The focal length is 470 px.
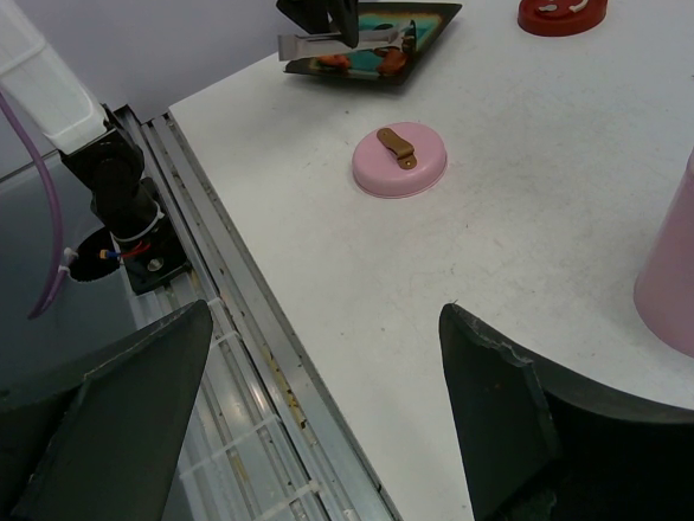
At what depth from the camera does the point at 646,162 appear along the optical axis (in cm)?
46.5

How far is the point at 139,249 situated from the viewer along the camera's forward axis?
550 mm

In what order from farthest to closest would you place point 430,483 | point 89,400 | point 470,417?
point 430,483 → point 470,417 → point 89,400

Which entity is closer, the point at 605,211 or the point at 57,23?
the point at 605,211

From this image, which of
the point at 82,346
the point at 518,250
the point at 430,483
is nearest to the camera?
the point at 430,483

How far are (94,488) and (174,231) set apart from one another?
524 mm

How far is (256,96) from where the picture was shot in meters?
0.719

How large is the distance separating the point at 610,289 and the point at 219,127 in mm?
557

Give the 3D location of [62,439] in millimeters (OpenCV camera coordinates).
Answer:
(-44, 28, 71)

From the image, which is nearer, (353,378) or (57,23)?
(353,378)

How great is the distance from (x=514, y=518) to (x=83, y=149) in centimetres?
49.3

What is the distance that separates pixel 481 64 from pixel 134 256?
0.517m

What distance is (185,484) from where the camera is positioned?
375 mm

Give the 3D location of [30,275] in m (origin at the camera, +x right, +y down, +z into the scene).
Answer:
(-0.403, 0.019, 0.582)

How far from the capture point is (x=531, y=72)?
0.597 m

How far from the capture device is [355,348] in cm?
41.3

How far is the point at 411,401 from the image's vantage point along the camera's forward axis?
0.373 m

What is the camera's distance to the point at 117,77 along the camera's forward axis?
74.7 cm

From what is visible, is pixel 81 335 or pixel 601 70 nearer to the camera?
pixel 81 335

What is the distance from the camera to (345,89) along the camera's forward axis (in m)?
0.674

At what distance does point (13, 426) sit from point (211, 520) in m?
0.349

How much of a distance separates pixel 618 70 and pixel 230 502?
63.0cm

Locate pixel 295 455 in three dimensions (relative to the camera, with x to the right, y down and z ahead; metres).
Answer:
(-0.042, 0.157, 0.373)
